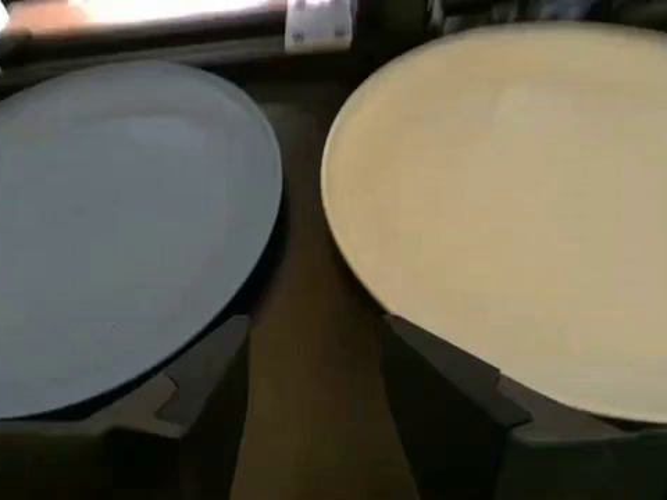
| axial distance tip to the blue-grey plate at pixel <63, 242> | 16 centimetres |
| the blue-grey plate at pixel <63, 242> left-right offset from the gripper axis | left 14 centimetres |
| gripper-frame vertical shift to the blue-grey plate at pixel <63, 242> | down 3 centimetres |
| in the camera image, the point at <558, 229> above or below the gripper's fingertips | above |
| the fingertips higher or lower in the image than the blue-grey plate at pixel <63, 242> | lower |
